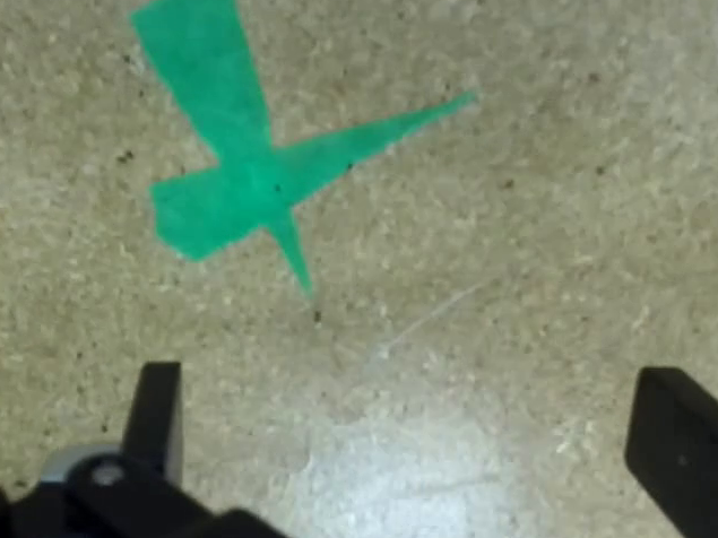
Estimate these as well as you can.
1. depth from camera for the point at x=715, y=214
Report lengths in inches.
Approx. 8 inches
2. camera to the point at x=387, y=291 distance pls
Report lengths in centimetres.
Approx. 20 centimetres
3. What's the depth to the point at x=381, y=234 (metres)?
Approx. 0.20 metres
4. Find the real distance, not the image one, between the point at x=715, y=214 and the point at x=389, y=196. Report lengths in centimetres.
Approx. 8 centimetres
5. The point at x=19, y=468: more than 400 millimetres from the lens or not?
Nope
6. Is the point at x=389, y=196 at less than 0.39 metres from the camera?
Yep
